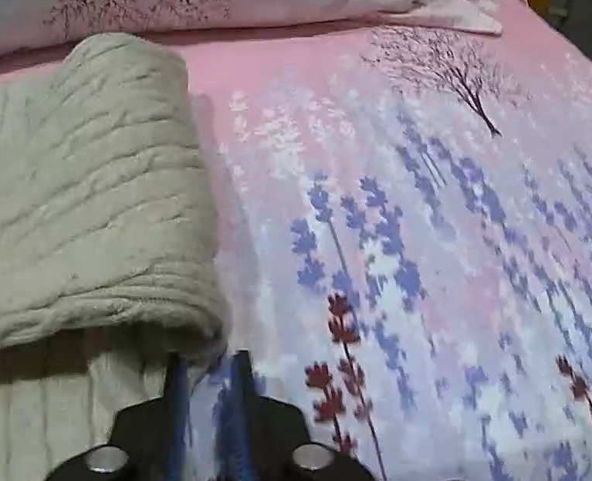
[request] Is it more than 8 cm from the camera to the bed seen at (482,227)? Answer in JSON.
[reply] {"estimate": true}
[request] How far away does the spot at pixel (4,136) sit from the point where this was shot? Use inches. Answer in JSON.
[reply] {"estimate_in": 7.0}
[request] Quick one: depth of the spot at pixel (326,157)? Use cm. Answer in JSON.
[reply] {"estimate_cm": 20.3}
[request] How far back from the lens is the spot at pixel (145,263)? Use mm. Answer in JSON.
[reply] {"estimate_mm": 124}
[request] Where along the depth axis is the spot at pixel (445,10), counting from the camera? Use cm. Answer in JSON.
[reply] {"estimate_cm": 31.0}
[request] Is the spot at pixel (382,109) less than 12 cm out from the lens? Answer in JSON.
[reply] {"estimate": false}
